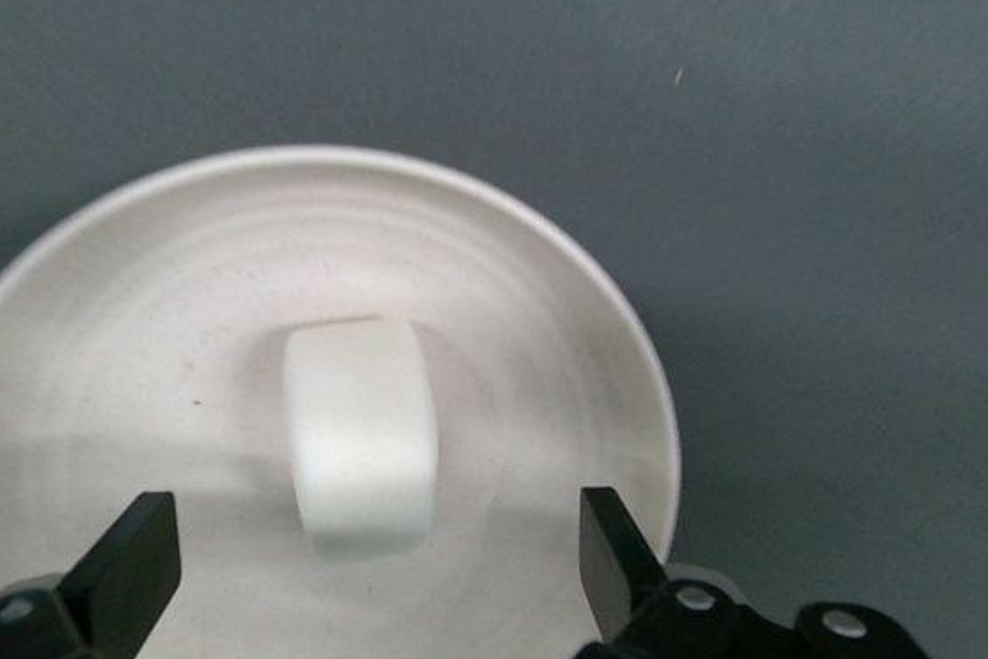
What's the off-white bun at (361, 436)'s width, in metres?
0.040 metres
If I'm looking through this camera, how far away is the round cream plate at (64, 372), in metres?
0.177 metres
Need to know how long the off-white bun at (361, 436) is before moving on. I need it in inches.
2.6 inches
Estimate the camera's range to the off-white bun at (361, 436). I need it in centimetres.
18.3 centimetres
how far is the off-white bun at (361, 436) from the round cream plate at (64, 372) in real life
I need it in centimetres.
7.8 centimetres
